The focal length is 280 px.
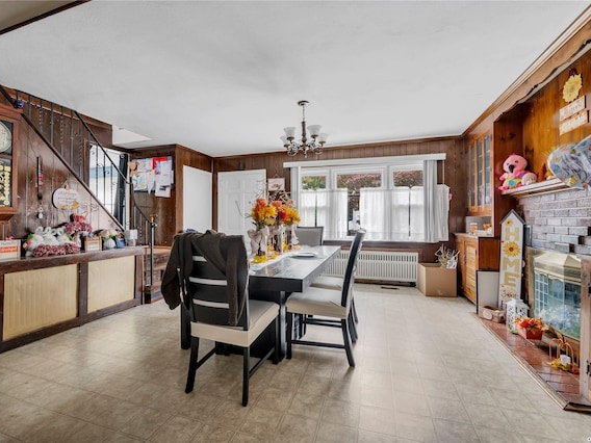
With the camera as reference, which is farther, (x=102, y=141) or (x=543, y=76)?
(x=102, y=141)

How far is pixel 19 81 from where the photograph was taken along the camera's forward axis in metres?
2.69

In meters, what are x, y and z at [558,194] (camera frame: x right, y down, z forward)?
(2.42, -0.24, 2.65)

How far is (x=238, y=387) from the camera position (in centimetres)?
200

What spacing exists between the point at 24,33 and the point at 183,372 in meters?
2.76

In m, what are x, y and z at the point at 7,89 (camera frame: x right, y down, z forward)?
(-3.00, -1.37, 2.90)

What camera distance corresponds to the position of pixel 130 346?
261 centimetres

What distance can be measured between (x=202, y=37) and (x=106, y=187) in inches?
168

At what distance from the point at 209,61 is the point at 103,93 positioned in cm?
143

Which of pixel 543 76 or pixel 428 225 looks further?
pixel 428 225

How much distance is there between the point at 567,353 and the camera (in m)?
2.33

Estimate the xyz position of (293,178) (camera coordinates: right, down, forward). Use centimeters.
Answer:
(-4, -83, 548)

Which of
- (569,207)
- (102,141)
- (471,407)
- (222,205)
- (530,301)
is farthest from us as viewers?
(222,205)

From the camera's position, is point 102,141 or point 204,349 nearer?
point 204,349

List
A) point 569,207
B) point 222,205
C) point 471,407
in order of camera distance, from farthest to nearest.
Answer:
point 222,205
point 569,207
point 471,407

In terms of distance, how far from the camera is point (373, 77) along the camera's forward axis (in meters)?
2.68

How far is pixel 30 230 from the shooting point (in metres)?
3.01

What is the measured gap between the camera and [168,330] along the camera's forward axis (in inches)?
118

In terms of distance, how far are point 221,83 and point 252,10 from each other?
42.6 inches

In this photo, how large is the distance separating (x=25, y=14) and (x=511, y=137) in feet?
15.4

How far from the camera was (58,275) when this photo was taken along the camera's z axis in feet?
9.60

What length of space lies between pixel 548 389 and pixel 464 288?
2.35 metres

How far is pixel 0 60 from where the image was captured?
234 centimetres
